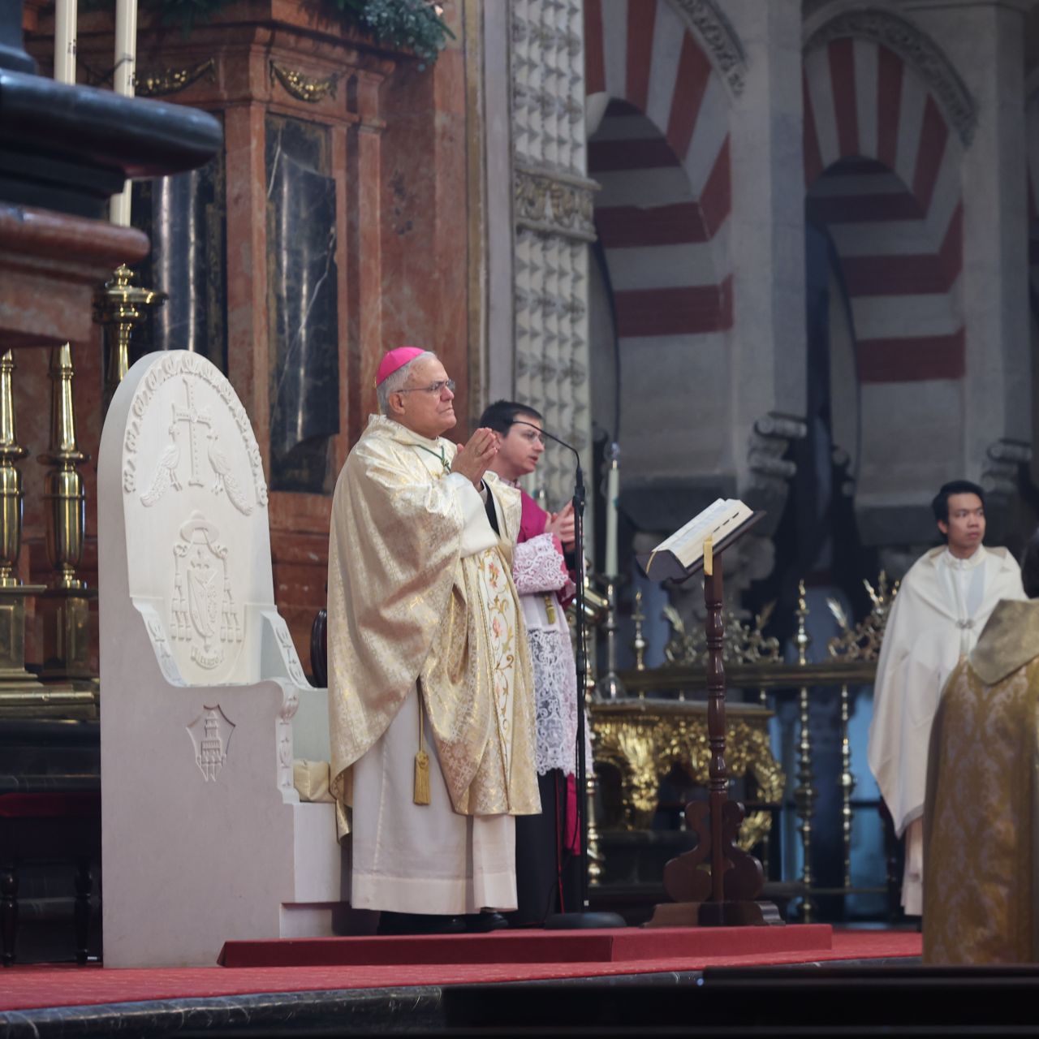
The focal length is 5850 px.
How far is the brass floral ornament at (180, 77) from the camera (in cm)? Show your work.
Endpoints: (135, 86), (212, 71)
Actual size ≈ 26.4 cm
Size in pixels = √((212 - 135)² + (86 - 71)²) = 78 px
Distance = focal length · actual size / size in pixels = 5850 · 26.4 / 78 = 1980.0 cm
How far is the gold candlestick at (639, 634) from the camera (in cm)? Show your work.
Endpoints: (640, 590), (640, 671)
Actual size ≈ 33.7 cm
Size in pixels = 671 - 590 = 81 px
Distance = focal length · actual size / size in pixels = 5850 · 33.7 / 81 = 2433.9 cm
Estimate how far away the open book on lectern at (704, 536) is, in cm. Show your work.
Endpoints: (652, 580), (746, 504)
Actual size ≈ 35.6 cm
Size in pixels = √((746 - 652)² + (580 - 504)²) = 121 px
Distance = focal length · actual size / size in pixels = 5850 · 35.6 / 121 = 1721.2 cm
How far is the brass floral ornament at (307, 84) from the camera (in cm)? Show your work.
Endpoints: (271, 73), (337, 86)
Actual size ≈ 23.2 cm
Size in pixels = √((337 - 271)² + (86 - 73)²) = 67 px
Distance = focal length · actual size / size in pixels = 5850 · 23.2 / 67 = 2025.7 cm
